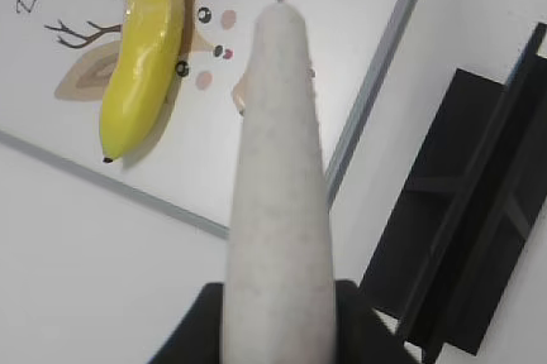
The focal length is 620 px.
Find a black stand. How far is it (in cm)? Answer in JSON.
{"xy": [496, 143], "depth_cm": 25.9}
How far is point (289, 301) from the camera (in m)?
0.096
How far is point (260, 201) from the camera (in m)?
0.105
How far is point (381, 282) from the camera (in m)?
0.384
